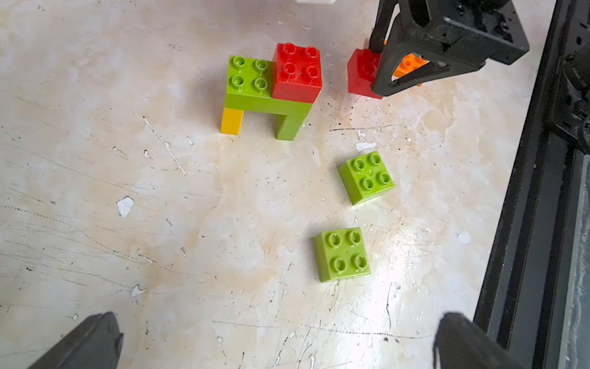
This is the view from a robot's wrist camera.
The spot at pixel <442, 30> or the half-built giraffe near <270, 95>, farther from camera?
The half-built giraffe near <270, 95>.
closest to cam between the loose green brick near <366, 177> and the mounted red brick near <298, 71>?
The mounted red brick.
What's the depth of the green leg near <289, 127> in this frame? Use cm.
Approx. 27.7 cm.
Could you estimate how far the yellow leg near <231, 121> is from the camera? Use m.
Approx. 0.267 m.
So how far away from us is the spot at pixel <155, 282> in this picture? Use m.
Approx. 0.234 m.
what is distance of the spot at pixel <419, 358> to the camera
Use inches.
Approx. 10.6 in.
